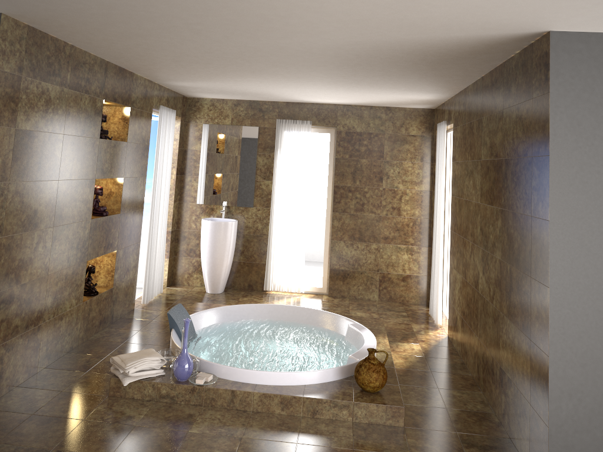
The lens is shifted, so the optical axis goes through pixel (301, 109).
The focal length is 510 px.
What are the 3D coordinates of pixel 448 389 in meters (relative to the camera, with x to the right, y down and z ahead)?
(1.14, 2.17, 3.93)

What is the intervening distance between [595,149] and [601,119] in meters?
0.17

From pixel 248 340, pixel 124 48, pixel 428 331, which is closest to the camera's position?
pixel 124 48

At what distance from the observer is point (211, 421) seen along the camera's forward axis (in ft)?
10.6

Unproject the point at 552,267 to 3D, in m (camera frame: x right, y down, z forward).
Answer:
(1.37, 0.86, 2.77)

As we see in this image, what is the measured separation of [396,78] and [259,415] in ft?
9.51

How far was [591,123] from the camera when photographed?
284cm

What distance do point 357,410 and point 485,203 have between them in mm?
1802

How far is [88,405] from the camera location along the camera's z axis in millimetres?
3343

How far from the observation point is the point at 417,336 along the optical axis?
17.0ft

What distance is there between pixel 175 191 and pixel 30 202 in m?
3.13

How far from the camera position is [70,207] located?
4.15 m

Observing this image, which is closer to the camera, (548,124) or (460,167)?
(548,124)

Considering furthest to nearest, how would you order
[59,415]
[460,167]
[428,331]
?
[428,331], [460,167], [59,415]

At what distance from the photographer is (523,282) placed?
10.3ft

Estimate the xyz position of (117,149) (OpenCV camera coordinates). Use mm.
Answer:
(-1787, 390, 4942)

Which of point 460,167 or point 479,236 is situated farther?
point 460,167

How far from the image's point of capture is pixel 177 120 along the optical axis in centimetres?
677

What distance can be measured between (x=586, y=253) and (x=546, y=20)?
1279 millimetres

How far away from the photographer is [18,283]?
11.6 feet

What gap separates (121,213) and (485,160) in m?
3.50

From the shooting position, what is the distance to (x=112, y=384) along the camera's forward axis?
350 cm

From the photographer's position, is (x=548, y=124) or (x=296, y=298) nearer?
(x=548, y=124)
